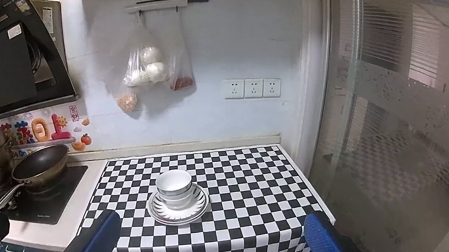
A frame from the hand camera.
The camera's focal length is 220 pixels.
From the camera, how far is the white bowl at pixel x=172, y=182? 65.2 centimetres
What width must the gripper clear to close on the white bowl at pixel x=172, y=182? 10.4 centimetres
